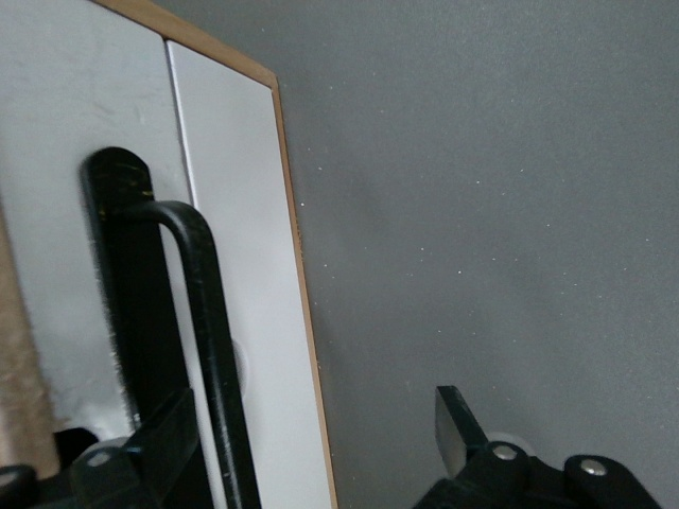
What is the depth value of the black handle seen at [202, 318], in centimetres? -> 14.2 cm
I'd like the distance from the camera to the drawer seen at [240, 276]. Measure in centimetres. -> 21.7 cm
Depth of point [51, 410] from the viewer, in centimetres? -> 12.0 cm
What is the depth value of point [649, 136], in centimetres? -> 23.0 cm
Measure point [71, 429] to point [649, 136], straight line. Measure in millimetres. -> 303 mm
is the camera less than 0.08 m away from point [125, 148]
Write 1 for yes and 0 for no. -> 0
